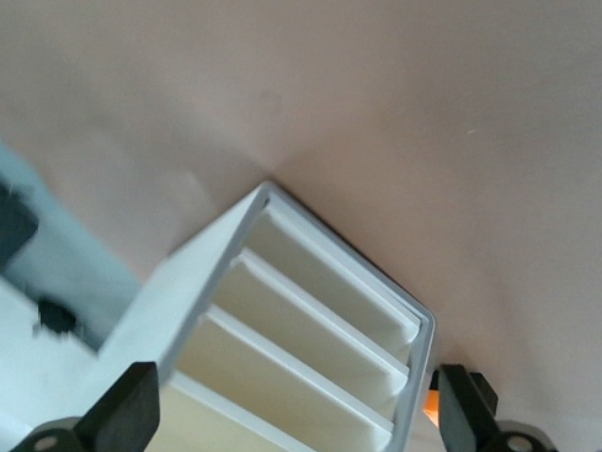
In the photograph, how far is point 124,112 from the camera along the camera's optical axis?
0.55 metres

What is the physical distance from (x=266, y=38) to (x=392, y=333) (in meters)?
0.38

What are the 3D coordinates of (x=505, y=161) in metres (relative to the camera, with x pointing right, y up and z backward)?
(0.170, 0.053, -0.386)

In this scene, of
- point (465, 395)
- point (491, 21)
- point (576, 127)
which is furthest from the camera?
point (576, 127)

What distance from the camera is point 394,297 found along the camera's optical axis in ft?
1.90

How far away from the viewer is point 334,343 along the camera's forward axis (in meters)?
0.55

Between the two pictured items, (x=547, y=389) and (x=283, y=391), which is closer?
(x=283, y=391)

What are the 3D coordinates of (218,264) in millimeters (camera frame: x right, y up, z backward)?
(-77, -36, -456)

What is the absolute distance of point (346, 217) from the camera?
20.71 inches

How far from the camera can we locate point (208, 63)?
1.445ft

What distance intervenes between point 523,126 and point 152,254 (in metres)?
0.62

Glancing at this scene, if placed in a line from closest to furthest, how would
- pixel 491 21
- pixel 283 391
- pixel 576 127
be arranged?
pixel 491 21, pixel 576 127, pixel 283 391

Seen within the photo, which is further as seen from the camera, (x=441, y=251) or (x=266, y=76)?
(x=441, y=251)

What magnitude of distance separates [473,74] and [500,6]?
0.174 feet

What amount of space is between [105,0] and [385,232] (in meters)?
0.35

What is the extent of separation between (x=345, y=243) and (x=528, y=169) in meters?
0.23

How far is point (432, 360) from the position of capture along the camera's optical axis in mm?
689

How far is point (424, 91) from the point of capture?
36.9 centimetres

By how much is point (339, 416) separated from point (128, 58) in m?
0.42

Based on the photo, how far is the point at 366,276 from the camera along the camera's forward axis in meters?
0.56

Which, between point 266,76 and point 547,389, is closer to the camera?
point 266,76

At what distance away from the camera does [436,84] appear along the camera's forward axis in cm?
36.0

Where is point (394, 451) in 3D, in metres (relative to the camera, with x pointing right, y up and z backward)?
(0.100, -0.240, -0.509)
